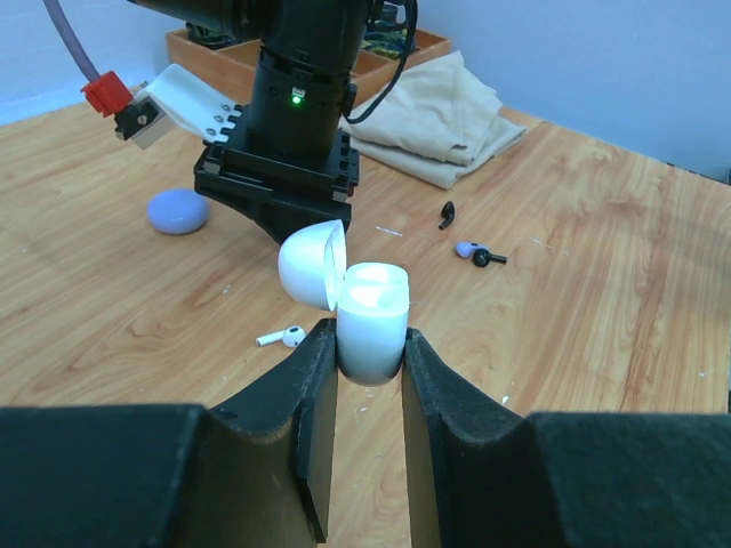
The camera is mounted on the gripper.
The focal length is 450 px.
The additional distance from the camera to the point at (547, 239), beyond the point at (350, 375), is 31.0 cm.
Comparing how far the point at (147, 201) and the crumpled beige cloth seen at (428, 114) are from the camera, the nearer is the point at (147, 201).
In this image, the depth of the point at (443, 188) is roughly 48.1 cm.
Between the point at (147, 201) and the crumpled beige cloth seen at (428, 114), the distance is 33.4 cm.
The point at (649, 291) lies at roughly 39.8 cm from the camera.
